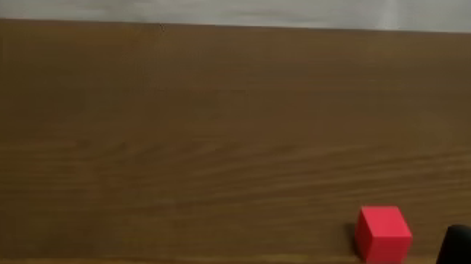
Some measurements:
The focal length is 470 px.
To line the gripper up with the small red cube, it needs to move 102 millimeters right.
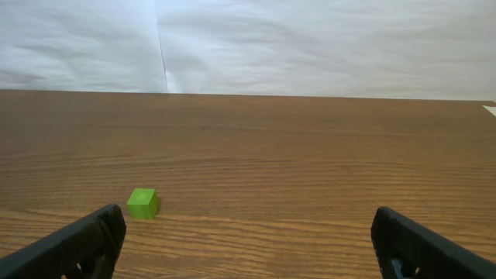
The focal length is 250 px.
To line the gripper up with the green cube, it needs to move 124 millimeters left.
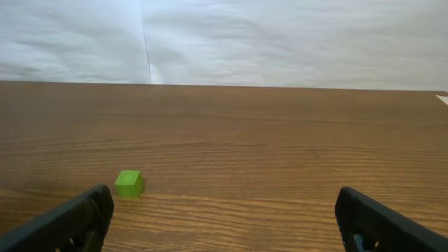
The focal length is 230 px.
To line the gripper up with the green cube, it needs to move 124 millimeters left.
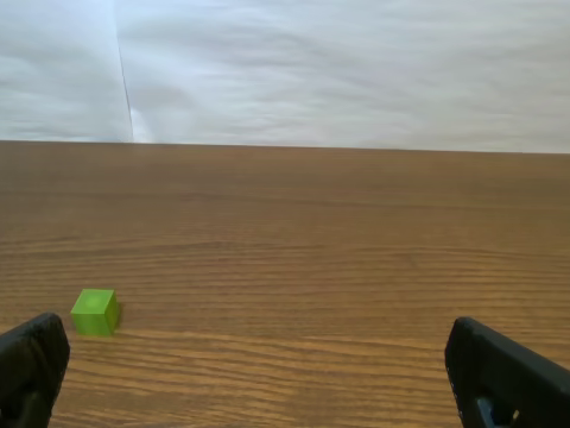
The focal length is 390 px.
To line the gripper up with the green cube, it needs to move 124 millimeters left.
